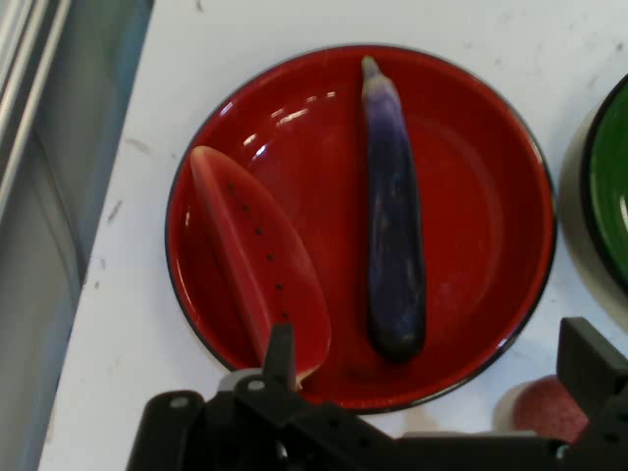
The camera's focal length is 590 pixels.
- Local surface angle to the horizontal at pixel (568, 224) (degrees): 0
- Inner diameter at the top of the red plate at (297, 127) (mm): 231
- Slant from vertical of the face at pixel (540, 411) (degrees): 43
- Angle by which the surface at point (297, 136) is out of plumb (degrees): 81
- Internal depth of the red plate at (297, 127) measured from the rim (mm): 35
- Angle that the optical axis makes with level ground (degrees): 69
